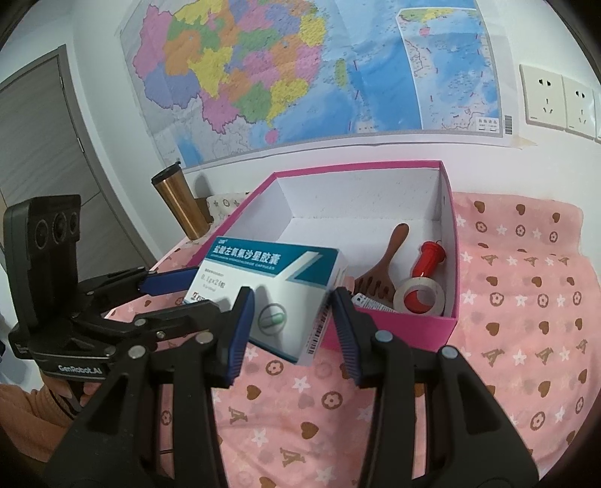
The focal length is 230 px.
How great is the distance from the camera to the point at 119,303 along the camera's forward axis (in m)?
0.150

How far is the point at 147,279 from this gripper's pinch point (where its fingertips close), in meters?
0.125

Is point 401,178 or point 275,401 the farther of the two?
point 401,178

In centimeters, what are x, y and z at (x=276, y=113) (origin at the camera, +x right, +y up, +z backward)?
(-2.8, 22.2, -38.1)

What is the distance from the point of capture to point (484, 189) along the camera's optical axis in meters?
0.262

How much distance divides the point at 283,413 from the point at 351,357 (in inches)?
6.99

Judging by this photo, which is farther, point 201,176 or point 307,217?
point 201,176

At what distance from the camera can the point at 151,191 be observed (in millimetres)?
902

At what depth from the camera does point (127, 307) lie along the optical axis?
0.399m

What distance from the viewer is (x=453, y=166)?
0.904 ft

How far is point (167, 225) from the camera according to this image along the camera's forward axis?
3.433 ft

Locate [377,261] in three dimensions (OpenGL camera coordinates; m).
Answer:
(0.120, -0.036, -0.307)

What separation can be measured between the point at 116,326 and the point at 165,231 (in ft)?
3.836

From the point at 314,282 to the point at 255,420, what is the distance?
0.621 feet

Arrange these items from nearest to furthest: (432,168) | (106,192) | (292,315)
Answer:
(292,315), (432,168), (106,192)

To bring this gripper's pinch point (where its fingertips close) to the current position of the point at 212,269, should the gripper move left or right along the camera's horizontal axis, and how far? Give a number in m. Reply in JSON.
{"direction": "left", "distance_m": 0.062}

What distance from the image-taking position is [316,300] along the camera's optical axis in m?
0.112

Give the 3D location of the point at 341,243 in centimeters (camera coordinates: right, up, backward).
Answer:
(7.9, -1.3, -36.2)

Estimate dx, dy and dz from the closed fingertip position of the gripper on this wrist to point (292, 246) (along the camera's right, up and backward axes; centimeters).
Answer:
(-0.1, 3.0, -0.9)

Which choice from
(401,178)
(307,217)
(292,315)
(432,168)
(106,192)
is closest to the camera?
(292,315)

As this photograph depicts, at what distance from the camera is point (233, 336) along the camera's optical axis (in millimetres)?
78

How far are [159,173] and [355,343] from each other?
0.565 m

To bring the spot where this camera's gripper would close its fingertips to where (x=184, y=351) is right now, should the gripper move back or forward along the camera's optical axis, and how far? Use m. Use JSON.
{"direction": "back", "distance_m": 0.063}

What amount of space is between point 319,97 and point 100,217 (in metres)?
1.400

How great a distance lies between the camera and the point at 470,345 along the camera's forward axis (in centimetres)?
16.6

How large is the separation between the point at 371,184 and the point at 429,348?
0.848 feet

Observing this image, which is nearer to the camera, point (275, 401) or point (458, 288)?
point (458, 288)
